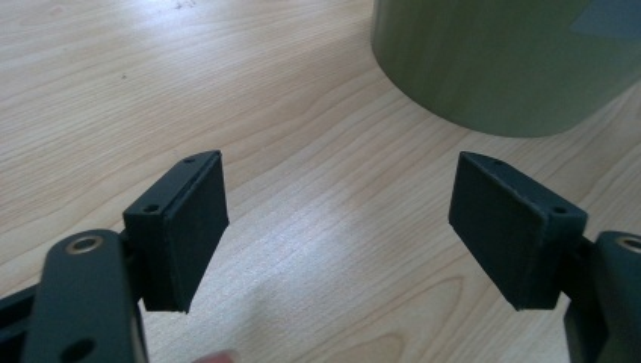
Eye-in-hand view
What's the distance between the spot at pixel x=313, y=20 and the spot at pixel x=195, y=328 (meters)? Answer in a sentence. That's roughly 0.217 m.
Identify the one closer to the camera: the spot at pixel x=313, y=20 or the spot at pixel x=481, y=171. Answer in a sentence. The spot at pixel x=481, y=171 is closer to the camera.
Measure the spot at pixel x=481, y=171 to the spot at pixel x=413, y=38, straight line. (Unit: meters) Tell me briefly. approx 0.114 m
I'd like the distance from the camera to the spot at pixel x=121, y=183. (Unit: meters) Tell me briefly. Somewhere near 0.164 m.
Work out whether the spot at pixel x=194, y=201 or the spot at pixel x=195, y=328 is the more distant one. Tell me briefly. The spot at pixel x=195, y=328, by depth.
